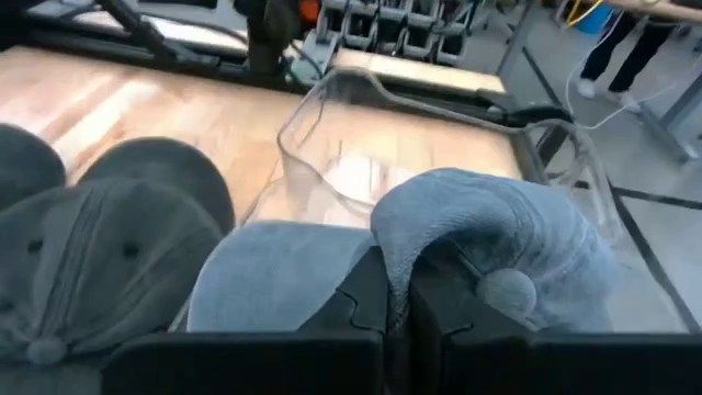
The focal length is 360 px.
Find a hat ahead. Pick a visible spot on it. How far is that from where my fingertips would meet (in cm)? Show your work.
Where the fingertips would meet: at (386, 260), depth ≈ 10.9 cm
Hat ahead: at (159, 159), depth ≈ 30.1 cm
Ahead = object depth - fingertip depth = 30.1 - 10.9 = 19.2 cm
Right of the fingertips ≈ -17.5 cm
Down from the fingertips ≈ -5.3 cm
Straight-line distance = √(ahead² + right² + down²) = √(19.2² + (-17.5)² + (-5.3)²) = 26.5 cm
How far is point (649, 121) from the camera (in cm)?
221.9
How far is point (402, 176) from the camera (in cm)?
41.8
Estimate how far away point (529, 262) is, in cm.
10.6
